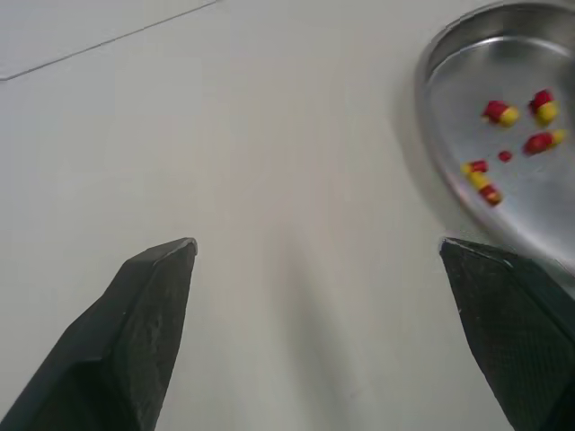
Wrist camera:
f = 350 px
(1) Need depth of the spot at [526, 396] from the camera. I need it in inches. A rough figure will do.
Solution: About 3 inches from the camera.
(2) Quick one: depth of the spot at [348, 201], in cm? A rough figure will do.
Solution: It's about 19 centimetres away.
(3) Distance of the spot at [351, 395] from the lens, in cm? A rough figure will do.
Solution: Around 16 centimetres.
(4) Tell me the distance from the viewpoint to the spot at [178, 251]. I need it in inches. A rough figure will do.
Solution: That's 3 inches.
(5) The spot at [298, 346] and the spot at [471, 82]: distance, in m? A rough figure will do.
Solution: Best guess: 0.18 metres.
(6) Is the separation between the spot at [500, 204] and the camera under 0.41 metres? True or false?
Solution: true
